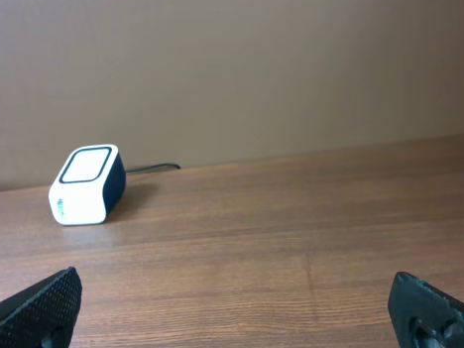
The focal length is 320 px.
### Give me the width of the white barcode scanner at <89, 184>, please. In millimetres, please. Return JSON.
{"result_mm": 110}

